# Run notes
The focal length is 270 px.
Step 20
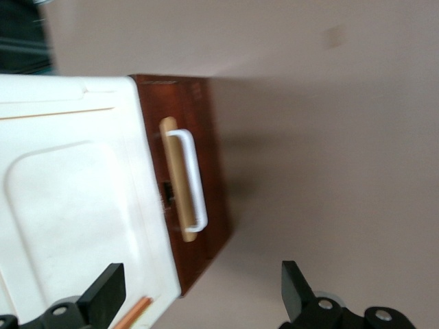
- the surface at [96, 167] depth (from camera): 29.9 cm
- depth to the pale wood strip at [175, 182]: 41.6 cm
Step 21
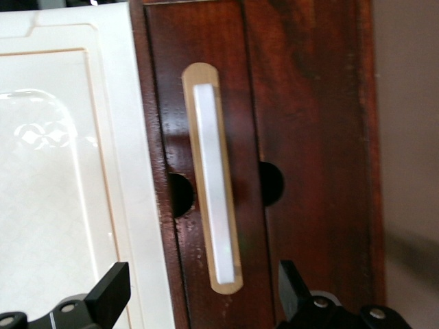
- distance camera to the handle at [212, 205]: 20.5 cm
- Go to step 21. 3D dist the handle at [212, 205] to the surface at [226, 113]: 7.9 cm
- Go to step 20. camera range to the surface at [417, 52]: 37.6 cm
